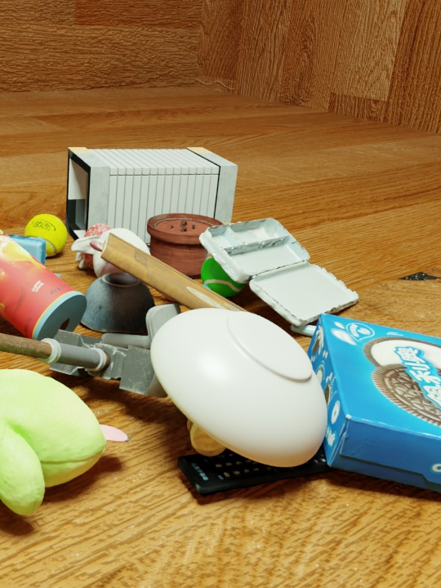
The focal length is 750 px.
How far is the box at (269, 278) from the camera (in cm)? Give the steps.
Endpoints: (214, 226), (316, 320)
Real size ≈ 19.2 cm
Apparent size = sqrt((316 - 214)^2 + (320 - 226)^2) = 139 px
Depth = focal length * real size / apparent size = 750 * 19.2 / 139 = 103.6 cm
